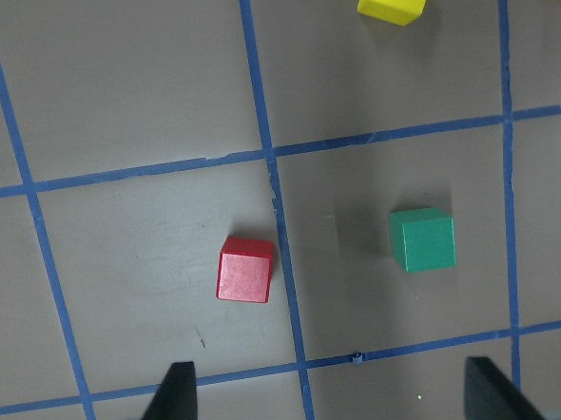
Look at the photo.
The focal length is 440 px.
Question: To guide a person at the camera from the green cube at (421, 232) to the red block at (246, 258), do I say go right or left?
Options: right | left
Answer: left

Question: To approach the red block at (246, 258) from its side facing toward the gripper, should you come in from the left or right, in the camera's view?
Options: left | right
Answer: right

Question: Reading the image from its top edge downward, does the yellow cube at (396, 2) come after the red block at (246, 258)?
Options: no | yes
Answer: no

